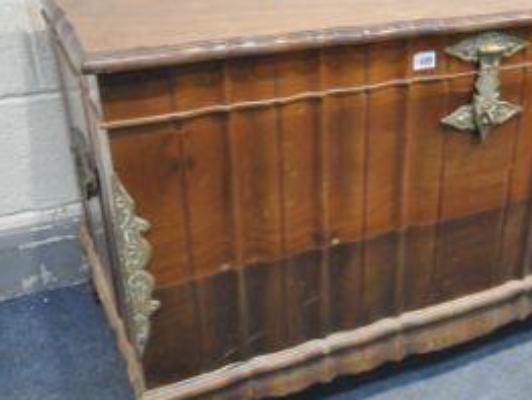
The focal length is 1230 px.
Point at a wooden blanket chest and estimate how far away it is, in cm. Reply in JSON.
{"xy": [370, 151], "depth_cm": 184.6}
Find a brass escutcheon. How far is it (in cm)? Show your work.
Location: (484, 84)
Edges: (482, 141), (492, 33)
Size in the image = √((492 - 482)² + (141 - 33)²) = 108 px
Actual size ≈ 16.5 cm
Distance from the camera = focal length × actual size / size in the image = 1230 × 16.5 / 108 = 187.9 cm
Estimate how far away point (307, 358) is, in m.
1.958
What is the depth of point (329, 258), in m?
1.900
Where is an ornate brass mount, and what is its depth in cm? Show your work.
Location: (135, 264)
Edges: (116, 175), (143, 352)
Size in the image = √((143 - 116)² + (352 - 175)²) = 179 px
Actual size ≈ 25.2 cm
Distance from the camera = focal length × actual size / size in the image = 1230 × 25.2 / 179 = 173.2 cm
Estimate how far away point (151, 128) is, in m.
1.664
